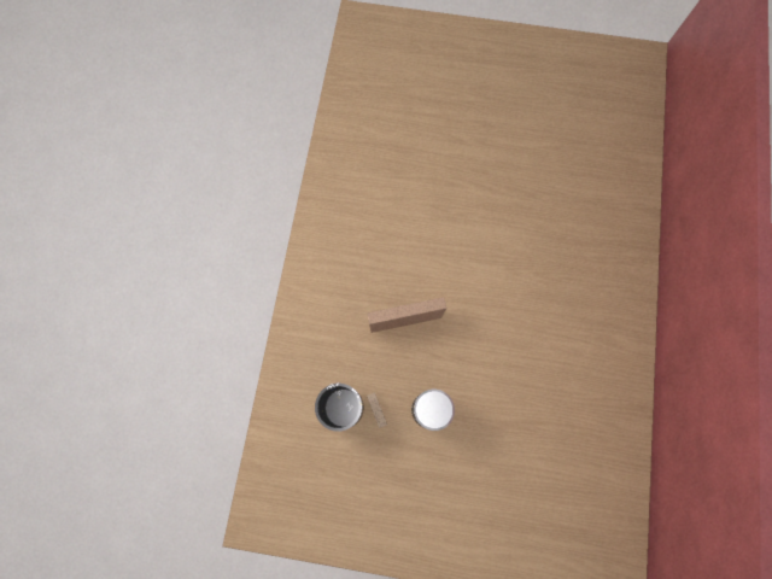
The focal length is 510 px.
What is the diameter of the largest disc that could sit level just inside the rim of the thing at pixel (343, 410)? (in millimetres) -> 68 mm
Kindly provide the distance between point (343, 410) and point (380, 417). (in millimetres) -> 72 mm
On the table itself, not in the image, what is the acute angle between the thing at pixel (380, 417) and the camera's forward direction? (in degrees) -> 20 deg
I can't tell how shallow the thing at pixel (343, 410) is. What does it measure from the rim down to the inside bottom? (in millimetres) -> 107 mm
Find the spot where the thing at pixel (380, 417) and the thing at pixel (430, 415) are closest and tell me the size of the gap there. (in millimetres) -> 48 mm
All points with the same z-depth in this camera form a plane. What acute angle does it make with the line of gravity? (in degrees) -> 76 deg
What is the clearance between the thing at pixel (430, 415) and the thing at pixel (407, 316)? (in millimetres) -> 130 mm
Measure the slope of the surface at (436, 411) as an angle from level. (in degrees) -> 0 deg
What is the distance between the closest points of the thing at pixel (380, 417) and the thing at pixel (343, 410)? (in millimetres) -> 10 mm
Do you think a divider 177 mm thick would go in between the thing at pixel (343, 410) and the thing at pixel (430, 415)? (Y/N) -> N
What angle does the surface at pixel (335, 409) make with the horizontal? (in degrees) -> 0 deg
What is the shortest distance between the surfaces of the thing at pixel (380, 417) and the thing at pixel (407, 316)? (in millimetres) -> 113 mm
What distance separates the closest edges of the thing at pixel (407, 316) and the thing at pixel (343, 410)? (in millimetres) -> 110 mm
